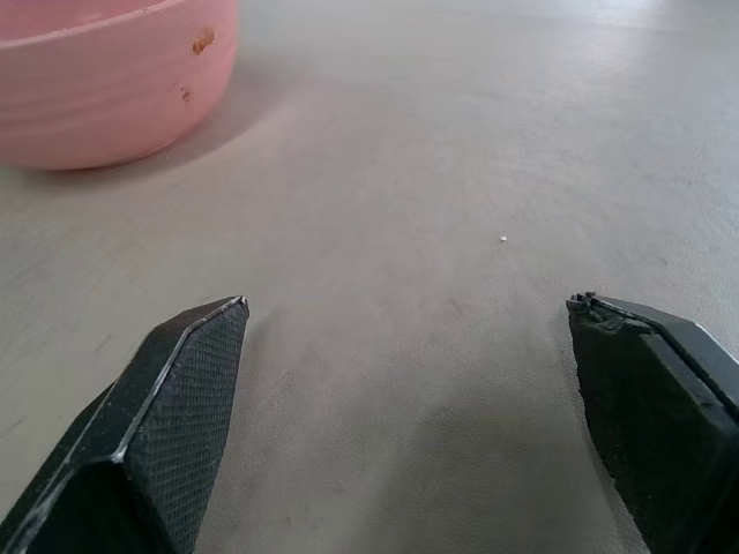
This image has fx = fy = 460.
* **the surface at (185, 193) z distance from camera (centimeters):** 16
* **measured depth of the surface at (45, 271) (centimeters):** 14
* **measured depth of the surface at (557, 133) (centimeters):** 17
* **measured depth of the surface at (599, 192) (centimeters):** 14
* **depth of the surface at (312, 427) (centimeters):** 10
